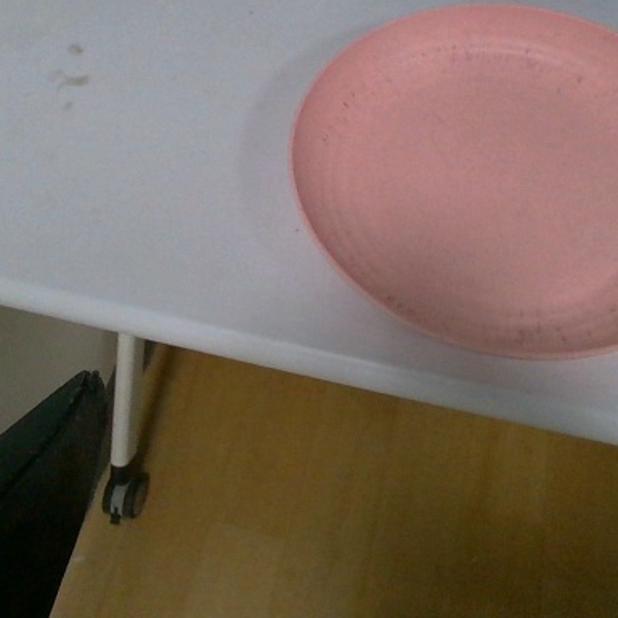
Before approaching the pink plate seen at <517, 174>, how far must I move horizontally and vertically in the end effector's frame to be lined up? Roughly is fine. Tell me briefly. Go 11 cm right and 7 cm down.
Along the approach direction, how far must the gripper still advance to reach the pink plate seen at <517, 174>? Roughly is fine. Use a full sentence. The fingertips would come level with the pink plate seen at <517, 174> after a forward move of 25 cm.
